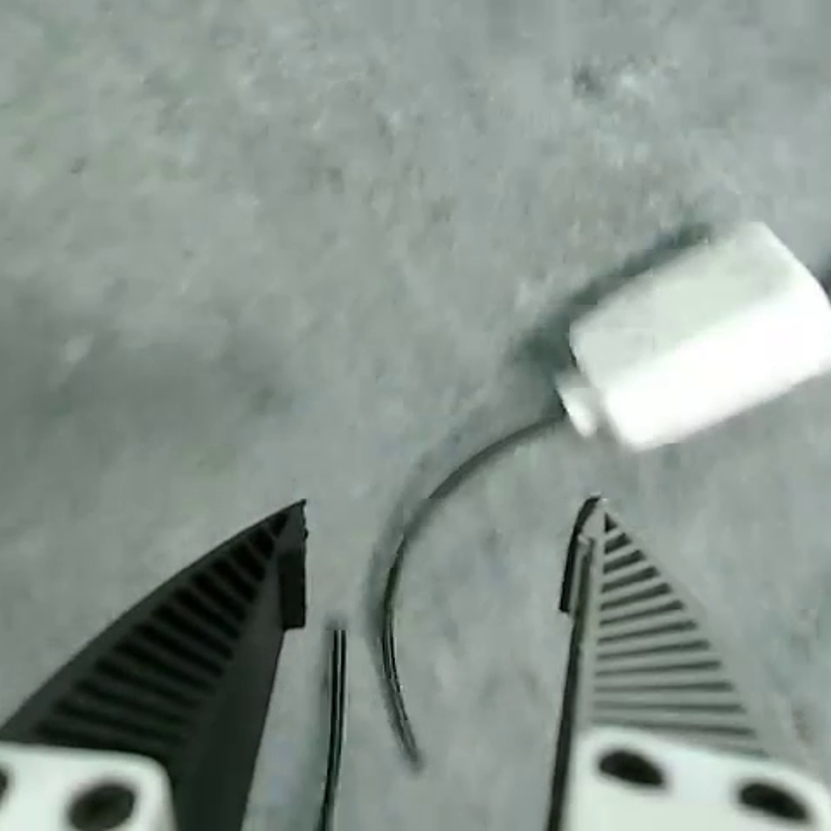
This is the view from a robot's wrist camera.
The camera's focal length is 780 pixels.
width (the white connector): 1.5 inches
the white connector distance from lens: 7.2 inches
